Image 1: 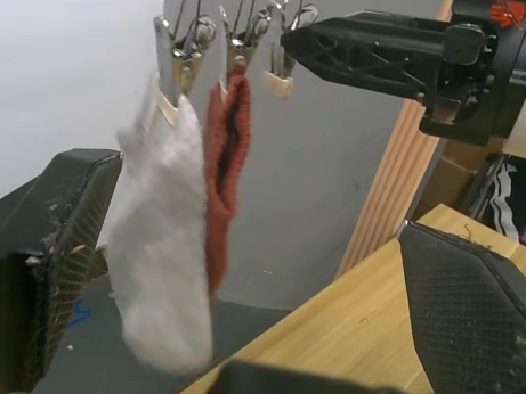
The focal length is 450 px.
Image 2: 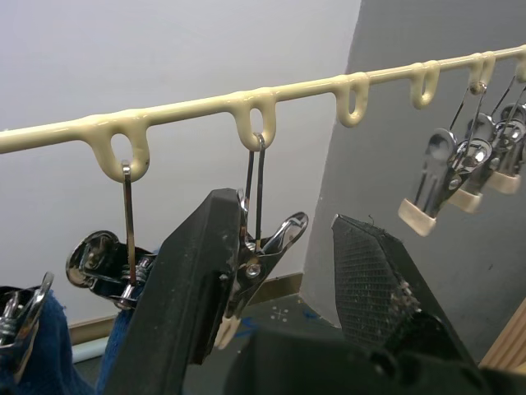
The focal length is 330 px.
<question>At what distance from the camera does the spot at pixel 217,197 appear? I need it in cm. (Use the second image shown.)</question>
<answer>About 9 cm.</answer>
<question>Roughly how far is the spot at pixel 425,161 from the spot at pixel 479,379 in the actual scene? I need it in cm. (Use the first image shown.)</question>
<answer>It's about 54 cm.</answer>
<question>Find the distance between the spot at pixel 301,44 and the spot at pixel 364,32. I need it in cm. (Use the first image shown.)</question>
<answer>Straight line: 3 cm.</answer>
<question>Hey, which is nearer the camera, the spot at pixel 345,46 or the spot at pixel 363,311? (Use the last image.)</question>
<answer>I'd say the spot at pixel 363,311.</answer>
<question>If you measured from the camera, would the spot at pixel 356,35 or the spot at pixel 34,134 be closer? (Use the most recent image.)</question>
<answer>The spot at pixel 34,134 is closer.</answer>
